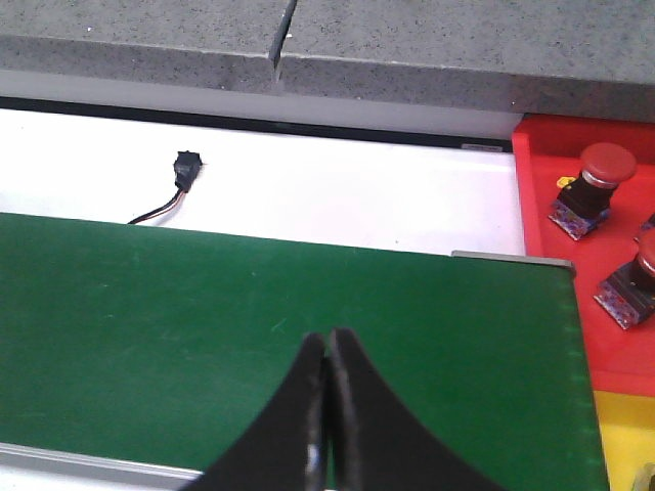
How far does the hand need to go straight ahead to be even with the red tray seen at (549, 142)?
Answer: 36.2 cm more.
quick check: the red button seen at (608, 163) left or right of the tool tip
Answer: Right, judging by the image.
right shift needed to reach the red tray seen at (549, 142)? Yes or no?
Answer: yes
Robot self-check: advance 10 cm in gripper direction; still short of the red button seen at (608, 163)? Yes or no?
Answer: yes
